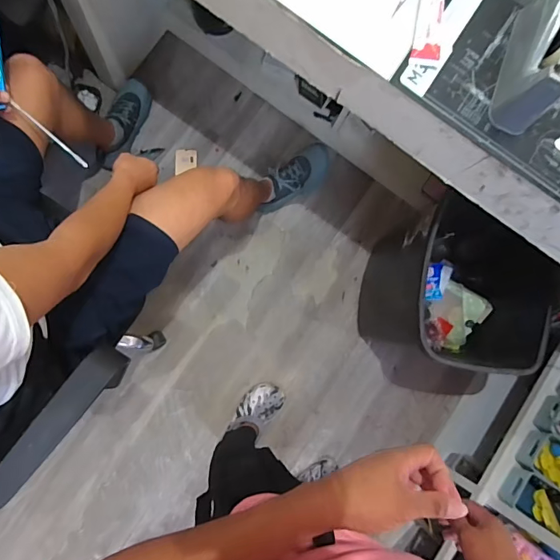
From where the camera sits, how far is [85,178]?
4.220ft

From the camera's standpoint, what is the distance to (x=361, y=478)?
39.7 centimetres

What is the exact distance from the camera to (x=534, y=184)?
628 mm

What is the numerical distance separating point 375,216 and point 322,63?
78.2 centimetres

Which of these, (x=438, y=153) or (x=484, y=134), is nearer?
(x=484, y=134)

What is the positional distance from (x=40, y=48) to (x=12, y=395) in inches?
38.93

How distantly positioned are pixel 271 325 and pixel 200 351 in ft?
0.794

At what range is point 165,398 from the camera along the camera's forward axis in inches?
49.18

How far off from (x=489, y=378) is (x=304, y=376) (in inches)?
23.20

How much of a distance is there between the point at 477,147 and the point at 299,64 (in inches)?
11.98

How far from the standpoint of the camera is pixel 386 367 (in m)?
1.356

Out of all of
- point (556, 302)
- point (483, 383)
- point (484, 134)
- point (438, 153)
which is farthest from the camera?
point (483, 383)

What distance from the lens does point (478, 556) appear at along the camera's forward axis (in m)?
0.527

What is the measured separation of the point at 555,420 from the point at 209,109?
1.313 m

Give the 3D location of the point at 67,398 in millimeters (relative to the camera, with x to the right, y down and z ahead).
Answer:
(-315, 175, 593)

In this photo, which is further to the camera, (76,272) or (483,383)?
(483,383)

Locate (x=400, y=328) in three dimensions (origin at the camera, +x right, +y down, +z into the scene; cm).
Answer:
(38.8, 16.0, 136.6)

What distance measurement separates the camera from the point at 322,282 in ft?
4.484

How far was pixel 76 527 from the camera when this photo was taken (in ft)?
3.816

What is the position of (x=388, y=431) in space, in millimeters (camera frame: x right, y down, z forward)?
(340, 482, 1321)

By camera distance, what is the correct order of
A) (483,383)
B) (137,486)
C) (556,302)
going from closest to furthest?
(556,302)
(137,486)
(483,383)

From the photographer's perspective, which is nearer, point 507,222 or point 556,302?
point 507,222

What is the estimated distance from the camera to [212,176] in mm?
827
